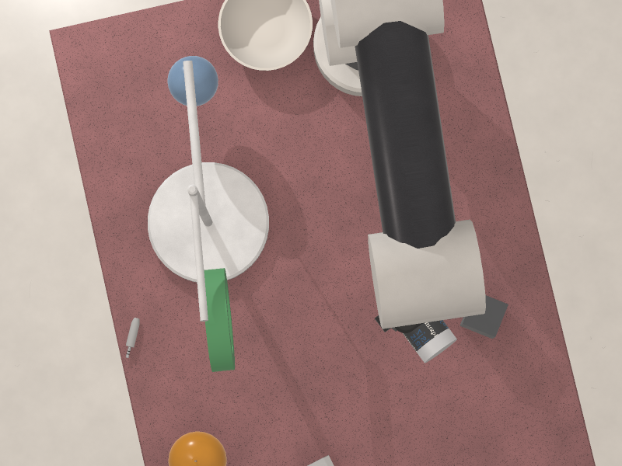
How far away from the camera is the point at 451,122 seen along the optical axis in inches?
91.95

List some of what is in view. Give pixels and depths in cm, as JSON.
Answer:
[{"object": "ball", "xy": [200, 77], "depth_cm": 223.3}]

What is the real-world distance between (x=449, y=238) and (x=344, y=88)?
502 millimetres

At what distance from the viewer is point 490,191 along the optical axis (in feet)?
7.63

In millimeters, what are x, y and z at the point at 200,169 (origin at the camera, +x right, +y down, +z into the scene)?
(-124, -72, 2159)

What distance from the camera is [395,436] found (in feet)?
7.53

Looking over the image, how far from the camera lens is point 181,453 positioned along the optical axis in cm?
223.5

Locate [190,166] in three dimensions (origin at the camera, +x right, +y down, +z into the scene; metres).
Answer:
(-0.146, -0.080, 2.317)

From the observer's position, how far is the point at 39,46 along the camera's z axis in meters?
3.03

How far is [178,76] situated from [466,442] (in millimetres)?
555

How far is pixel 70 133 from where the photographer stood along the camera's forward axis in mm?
3017

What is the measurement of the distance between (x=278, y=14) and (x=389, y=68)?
0.54m

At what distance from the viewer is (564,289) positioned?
2.99 m

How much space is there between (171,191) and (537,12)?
0.95 meters

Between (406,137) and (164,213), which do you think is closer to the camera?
(406,137)

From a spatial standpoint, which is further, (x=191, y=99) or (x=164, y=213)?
(x=164, y=213)

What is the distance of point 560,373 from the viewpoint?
2304 mm

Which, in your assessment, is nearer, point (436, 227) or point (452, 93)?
point (436, 227)
